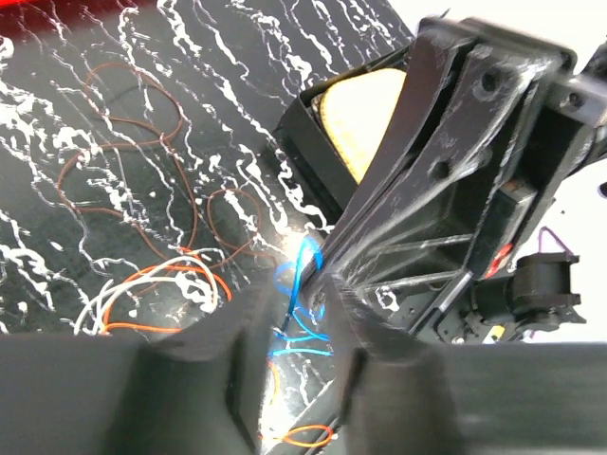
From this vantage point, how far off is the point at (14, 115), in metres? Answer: 0.363 m
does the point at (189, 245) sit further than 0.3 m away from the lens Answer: Yes
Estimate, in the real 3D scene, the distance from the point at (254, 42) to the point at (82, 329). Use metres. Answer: 0.413 m
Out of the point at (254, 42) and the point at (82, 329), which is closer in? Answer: The point at (82, 329)
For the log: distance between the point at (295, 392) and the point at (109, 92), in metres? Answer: 0.391 m
